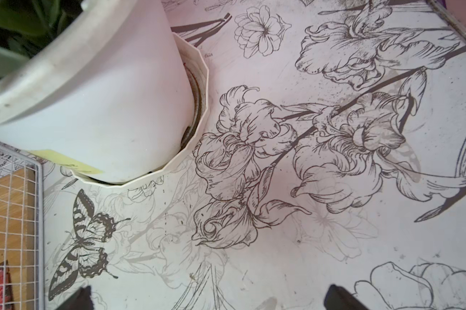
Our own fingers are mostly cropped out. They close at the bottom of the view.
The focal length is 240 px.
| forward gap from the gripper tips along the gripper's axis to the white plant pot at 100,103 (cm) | 6.5 |
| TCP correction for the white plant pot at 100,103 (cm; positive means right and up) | (-5.8, +5.8) |
